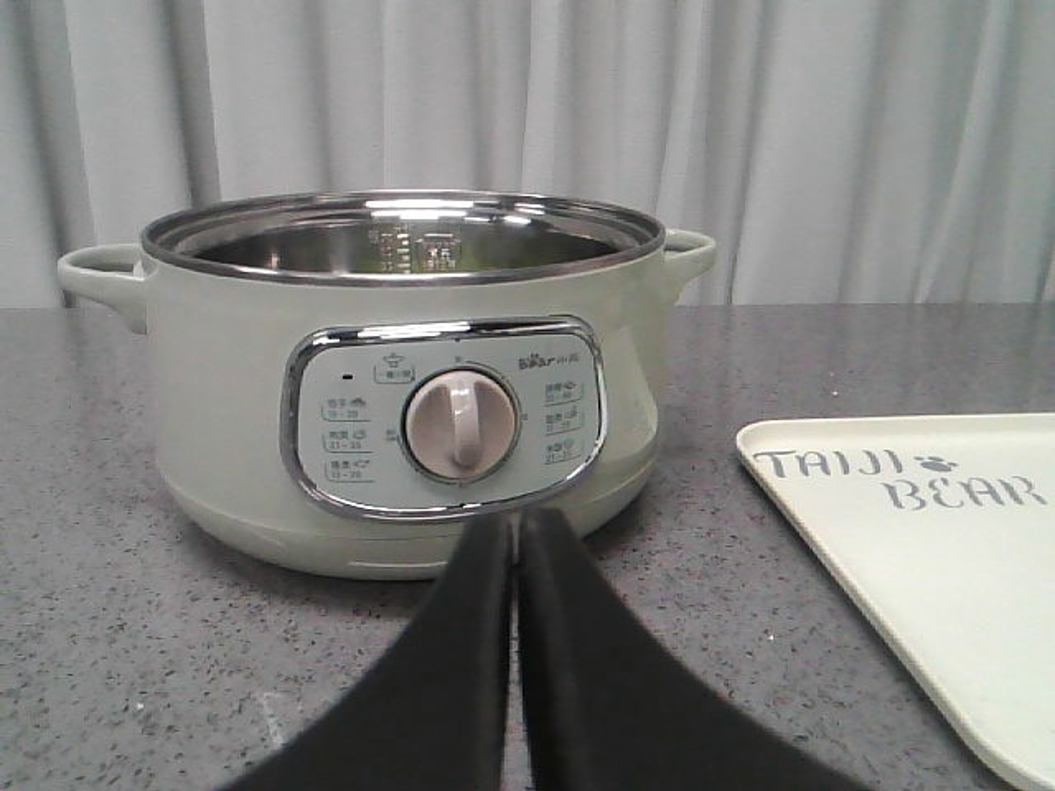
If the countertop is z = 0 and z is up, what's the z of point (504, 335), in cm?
11.5
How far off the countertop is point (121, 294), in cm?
11.6
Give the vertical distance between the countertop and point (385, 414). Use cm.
9.0
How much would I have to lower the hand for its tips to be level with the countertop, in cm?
13.2
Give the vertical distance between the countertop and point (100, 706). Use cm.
0.0
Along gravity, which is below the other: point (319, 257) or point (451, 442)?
point (451, 442)
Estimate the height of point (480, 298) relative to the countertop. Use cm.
12.8
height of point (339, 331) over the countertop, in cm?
11.8
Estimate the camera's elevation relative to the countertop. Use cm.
19.9
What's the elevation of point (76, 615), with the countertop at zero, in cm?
0.0
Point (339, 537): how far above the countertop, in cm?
3.8
